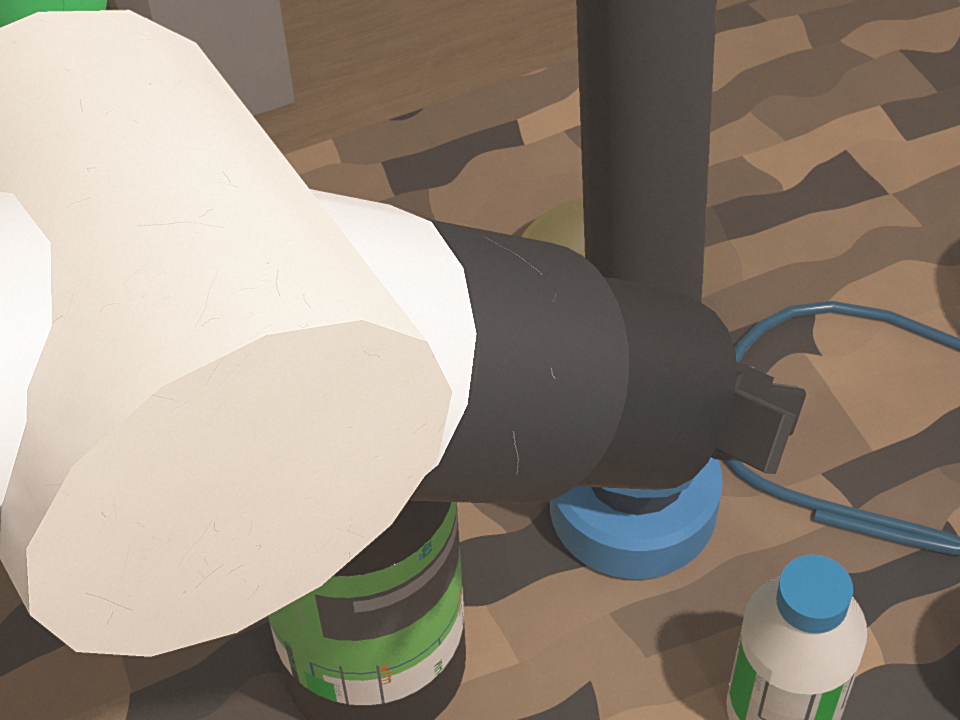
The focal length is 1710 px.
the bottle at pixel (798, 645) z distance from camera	71.2 centimetres
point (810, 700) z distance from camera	73.1 centimetres
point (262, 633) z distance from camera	82.6 centimetres
